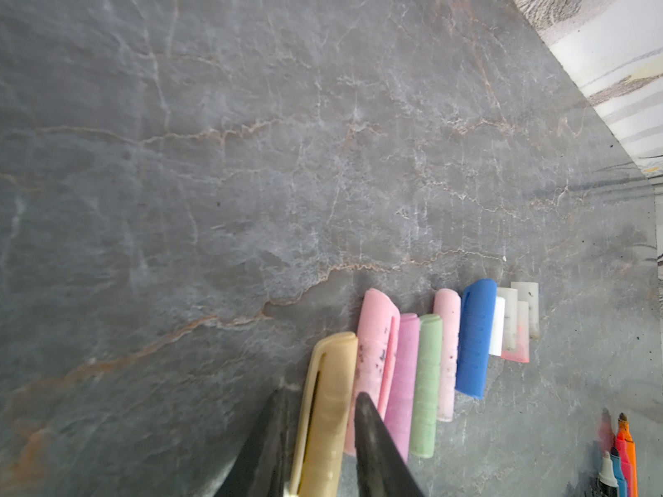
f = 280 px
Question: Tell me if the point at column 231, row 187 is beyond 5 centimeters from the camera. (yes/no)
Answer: yes

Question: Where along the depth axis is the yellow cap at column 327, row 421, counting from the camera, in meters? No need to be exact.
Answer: around 0.10 meters

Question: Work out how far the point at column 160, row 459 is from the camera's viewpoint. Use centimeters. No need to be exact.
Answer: around 8 centimeters

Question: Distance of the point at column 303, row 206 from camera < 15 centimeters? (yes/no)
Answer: yes

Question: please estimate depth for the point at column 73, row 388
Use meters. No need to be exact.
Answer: around 0.07 meters

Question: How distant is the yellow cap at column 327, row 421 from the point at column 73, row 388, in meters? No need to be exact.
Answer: around 0.08 meters

